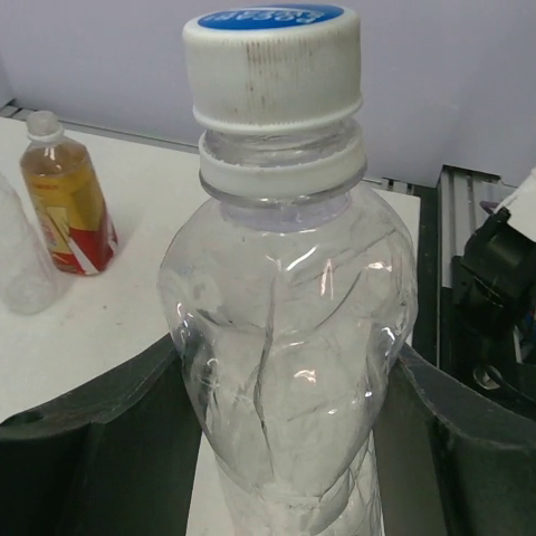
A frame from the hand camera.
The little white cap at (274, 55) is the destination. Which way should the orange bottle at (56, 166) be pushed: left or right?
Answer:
Right
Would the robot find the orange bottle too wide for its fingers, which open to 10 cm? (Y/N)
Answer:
N
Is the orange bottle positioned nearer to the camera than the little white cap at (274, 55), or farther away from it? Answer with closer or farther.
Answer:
Farther
